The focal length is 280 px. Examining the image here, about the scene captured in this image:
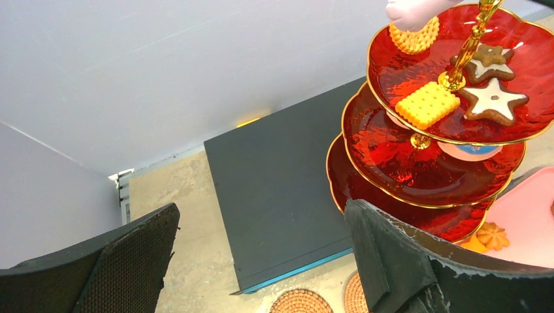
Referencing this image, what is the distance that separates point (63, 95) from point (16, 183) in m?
0.148

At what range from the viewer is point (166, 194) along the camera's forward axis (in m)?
0.567

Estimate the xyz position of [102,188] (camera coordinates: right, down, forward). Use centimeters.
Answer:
(-38.0, 6.1, 59.1)

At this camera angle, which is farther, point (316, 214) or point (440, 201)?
point (316, 214)

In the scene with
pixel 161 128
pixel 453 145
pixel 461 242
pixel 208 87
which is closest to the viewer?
pixel 453 145

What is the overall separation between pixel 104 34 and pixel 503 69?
0.468 meters

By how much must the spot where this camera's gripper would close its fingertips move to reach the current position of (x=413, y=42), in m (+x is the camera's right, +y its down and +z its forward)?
(0.132, -0.135, 0.112)

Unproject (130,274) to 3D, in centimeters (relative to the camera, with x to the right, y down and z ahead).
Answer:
(-5.3, 4.1, 9.7)

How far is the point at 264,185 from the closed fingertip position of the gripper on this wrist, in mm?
341

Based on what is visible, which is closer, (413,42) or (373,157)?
(413,42)

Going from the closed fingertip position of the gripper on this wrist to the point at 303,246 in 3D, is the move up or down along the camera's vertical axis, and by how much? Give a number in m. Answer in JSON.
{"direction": "down", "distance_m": 0.109}

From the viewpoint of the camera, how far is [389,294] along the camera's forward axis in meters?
0.096

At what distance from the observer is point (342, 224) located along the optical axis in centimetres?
43.5

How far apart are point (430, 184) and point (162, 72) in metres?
0.426

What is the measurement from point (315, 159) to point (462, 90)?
0.274 m

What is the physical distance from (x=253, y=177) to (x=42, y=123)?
1.188 feet

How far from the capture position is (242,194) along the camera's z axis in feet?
1.602

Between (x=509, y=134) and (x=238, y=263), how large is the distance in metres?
0.379

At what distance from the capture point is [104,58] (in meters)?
0.410

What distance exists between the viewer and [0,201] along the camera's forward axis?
1.259ft

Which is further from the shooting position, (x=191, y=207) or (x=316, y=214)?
(x=191, y=207)

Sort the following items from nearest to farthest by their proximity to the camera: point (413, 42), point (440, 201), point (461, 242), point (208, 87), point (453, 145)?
1. point (413, 42)
2. point (440, 201)
3. point (453, 145)
4. point (461, 242)
5. point (208, 87)

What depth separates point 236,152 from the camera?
0.526 meters

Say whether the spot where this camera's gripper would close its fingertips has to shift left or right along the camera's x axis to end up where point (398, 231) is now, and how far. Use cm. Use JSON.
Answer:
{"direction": "right", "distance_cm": 4.8}

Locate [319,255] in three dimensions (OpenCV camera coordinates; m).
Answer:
(0.057, 0.144, 0.421)

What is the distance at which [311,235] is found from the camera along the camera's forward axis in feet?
1.432

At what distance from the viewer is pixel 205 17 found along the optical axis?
1.343ft
